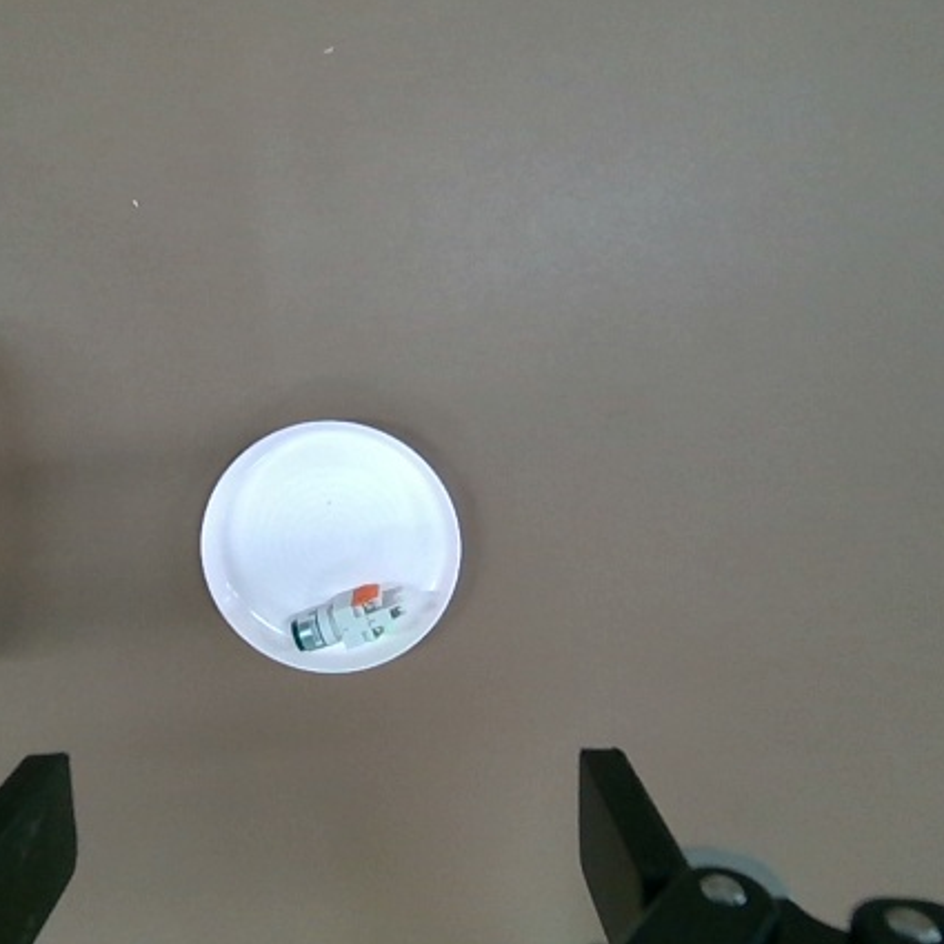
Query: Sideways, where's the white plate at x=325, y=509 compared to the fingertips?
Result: left 2.6 cm
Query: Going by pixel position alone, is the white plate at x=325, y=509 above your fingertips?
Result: yes
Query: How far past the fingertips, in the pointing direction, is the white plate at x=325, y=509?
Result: 44.7 cm
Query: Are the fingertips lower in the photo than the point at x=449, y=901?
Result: no
